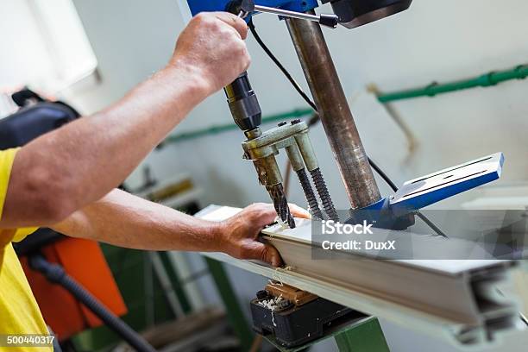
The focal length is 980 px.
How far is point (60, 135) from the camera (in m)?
1.282
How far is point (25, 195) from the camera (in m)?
1.275
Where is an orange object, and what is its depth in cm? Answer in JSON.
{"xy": [85, 275], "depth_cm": 258.6}
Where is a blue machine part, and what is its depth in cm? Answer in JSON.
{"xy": [442, 184], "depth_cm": 144.7}
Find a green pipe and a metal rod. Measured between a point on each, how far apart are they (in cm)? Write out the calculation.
Green pipe: at (234, 126), depth ≈ 260.4 cm
Metal rod: at (334, 112), depth ≈ 151.4 cm
Difference across the image ≈ 19.0 cm
Depth difference = 260.4 − 151.4 = 109.0 cm
Straight-line distance = √(difference across the image² + depth difference²) = √(19.0² + 109.0²) = 110.6 cm
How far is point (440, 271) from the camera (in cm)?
119.0
